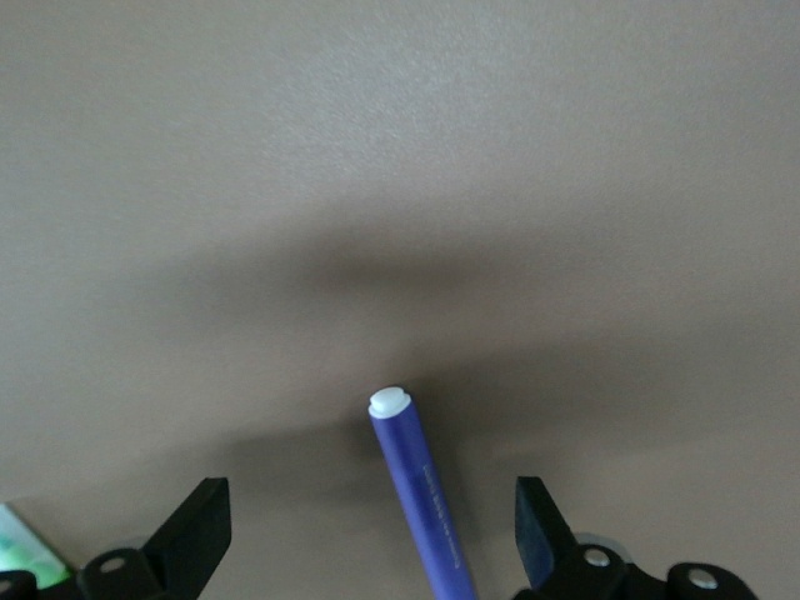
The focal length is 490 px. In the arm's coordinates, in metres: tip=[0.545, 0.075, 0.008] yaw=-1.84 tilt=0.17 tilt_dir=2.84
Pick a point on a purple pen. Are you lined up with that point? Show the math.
Purple pen: at (424, 501)
Going straight down, the gripper lands at: (376, 460)
Offset right in the picture: about 0.017 m
Offset up in the picture: about -0.009 m
Picture right, in the arm's axes = (cos(yaw), sin(yaw)) = (cos(-1.84), sin(-1.84)) = (-0.266, -0.964)
Picture up, in the arm's axes = (-sin(yaw), cos(yaw)) = (0.964, -0.266)
Move = offset right * picture right + offset up * picture up = 0.017 * (-0.266, -0.964) + (-0.009) * (0.964, -0.266) = (-0.013, -0.014) m
Target = tip + move = (0.545, 0.075) + (-0.013, -0.014) = (0.532, 0.061) m
Distance to move = sqrt((-0.013)^2 + (-0.014)^2) = 0.019 m
Lined up (within 0.02 m)? 0.019 < 0.02, so yes
